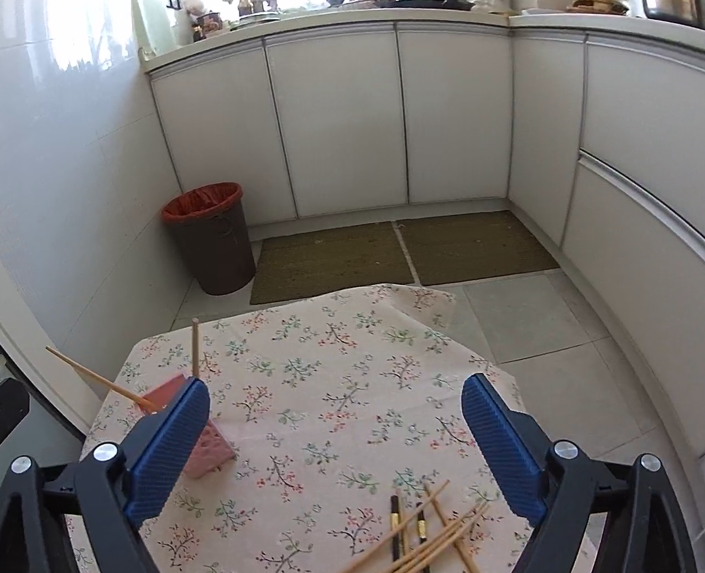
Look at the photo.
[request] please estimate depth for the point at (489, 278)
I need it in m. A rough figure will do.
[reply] 0.98
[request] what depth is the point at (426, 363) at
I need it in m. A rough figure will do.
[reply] 0.45
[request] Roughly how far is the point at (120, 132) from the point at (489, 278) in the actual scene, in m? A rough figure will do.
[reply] 1.15
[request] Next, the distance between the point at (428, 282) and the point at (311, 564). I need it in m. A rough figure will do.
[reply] 0.83
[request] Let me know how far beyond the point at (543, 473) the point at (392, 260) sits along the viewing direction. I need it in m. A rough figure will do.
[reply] 1.03
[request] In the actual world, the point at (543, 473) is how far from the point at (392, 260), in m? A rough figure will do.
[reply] 1.04
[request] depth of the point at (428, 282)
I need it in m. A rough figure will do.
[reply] 0.99
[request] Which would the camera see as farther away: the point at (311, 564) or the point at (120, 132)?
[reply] point at (120, 132)
